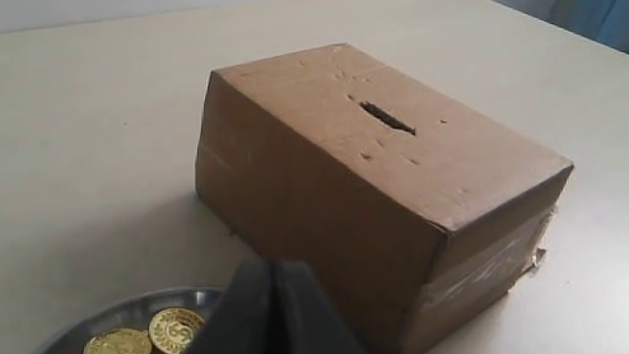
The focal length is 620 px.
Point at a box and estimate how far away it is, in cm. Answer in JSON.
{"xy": [338, 162], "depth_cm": 33.8}
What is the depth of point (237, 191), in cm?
41.9
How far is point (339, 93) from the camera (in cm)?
40.9
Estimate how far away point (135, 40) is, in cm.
69.4
